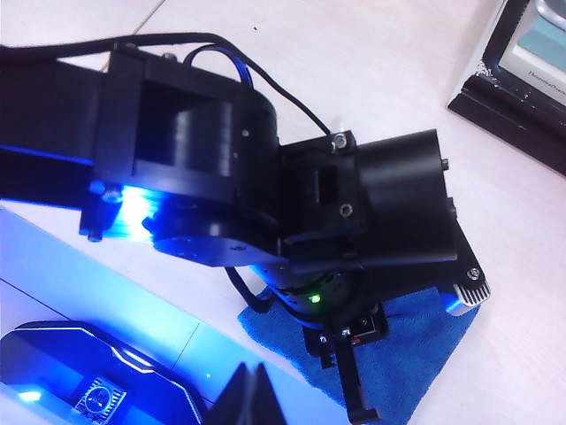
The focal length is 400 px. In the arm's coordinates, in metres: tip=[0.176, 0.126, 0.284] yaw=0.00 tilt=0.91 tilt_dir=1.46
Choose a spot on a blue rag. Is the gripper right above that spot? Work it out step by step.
Blue rag: pixel (400, 365)
Where the gripper would land: (237, 361)
Error right in the picture ≈ 0.132 m
Error up in the picture ≈ 0.000 m
Picture right, in the arm's axes = (cos(yaw), sin(yaw)) = (cos(0.00), sin(0.00)) = (1.000, 0.000)
Picture up, in the arm's axes = (-sin(yaw), cos(yaw)) = (0.000, 1.000)
Move = error right × picture right + error up × picture up = 0.132 × (1.000, 0.000) + 0.000 × (0.000, 1.000) = (0.132, 0.000) m
Goal = tip + move = (0.176, 0.126) + (0.132, 0.000) = (0.308, 0.126) m
Length of the move = √(0.132² + 0.000²) = 0.132 m
Lined up (within 0.02 m)? 0.132 ≥ 0.02, so no
